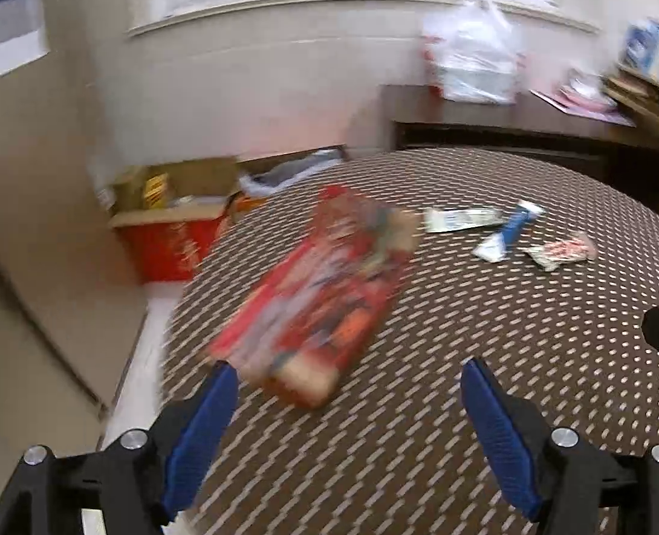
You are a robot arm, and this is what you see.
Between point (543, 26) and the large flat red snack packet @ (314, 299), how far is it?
124.7cm.
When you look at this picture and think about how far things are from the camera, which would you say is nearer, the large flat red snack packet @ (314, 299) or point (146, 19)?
The large flat red snack packet @ (314, 299).
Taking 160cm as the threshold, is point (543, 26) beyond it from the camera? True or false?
False.
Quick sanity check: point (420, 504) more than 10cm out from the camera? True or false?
True.
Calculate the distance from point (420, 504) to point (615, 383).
15.7cm.
